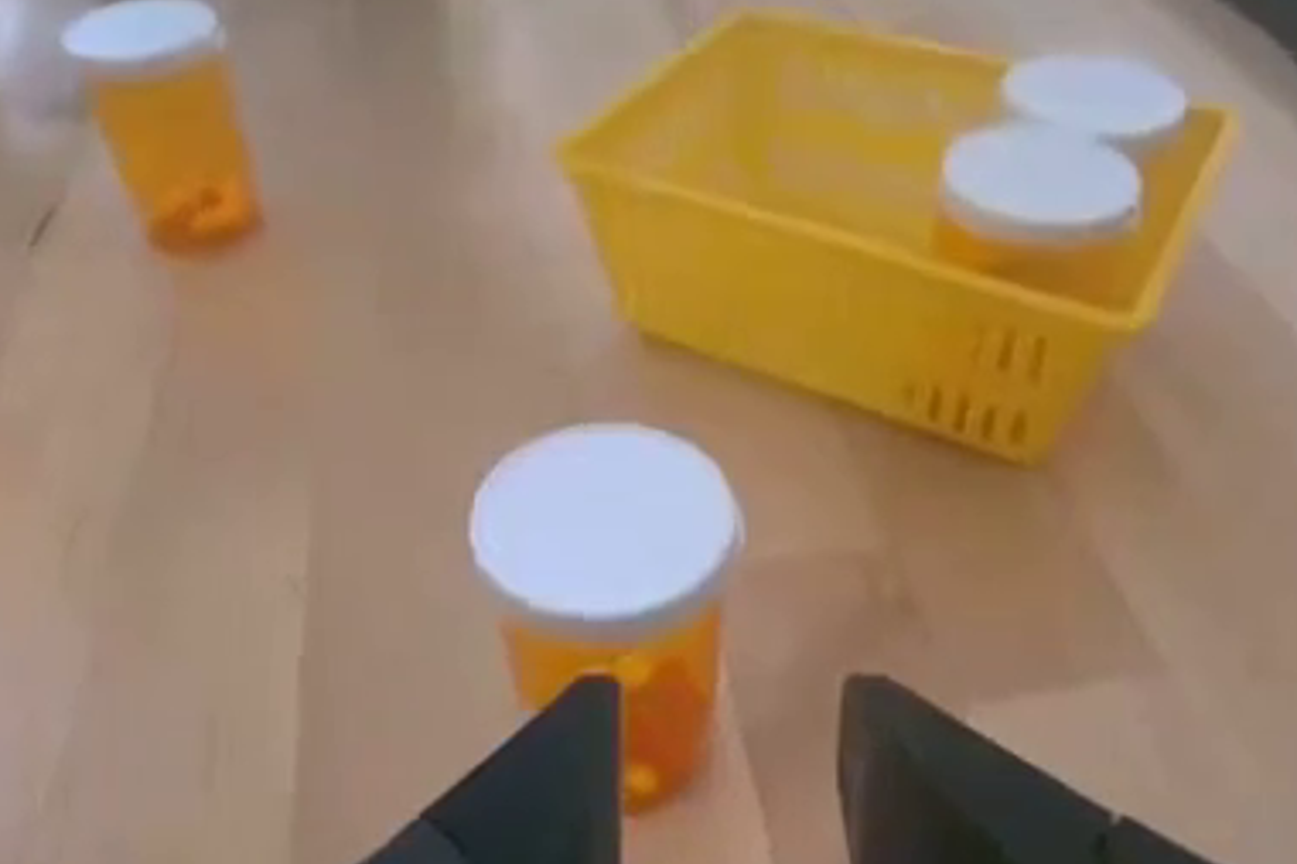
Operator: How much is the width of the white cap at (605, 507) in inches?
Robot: ~1.7 in.
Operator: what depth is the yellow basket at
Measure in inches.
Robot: ~14.4 in.
